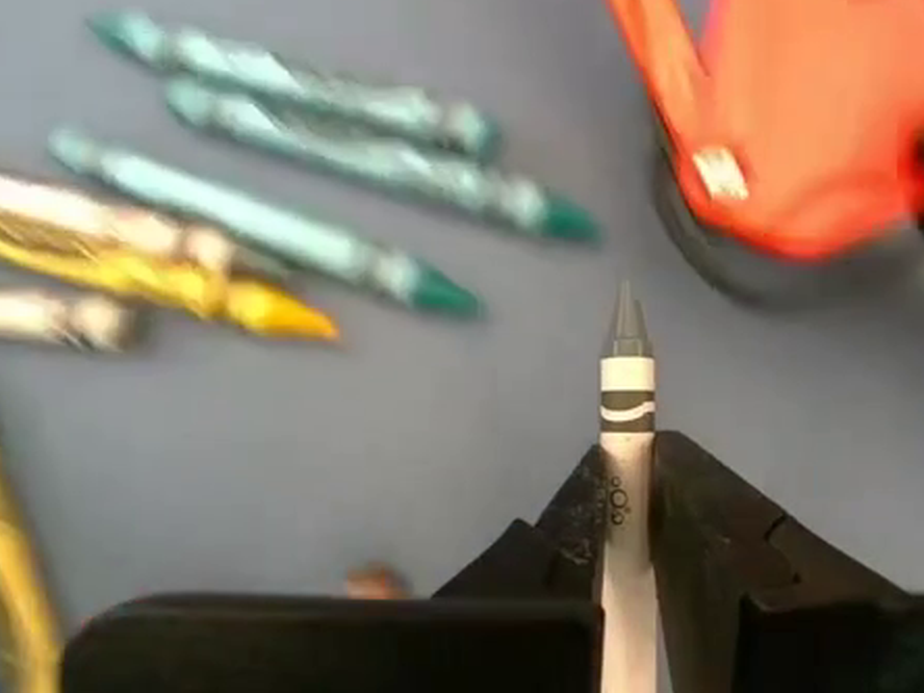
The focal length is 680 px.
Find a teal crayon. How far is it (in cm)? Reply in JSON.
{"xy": [444, 177], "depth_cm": 13.4}
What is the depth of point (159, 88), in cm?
14.3
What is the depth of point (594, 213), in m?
0.136
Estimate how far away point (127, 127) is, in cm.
14.0
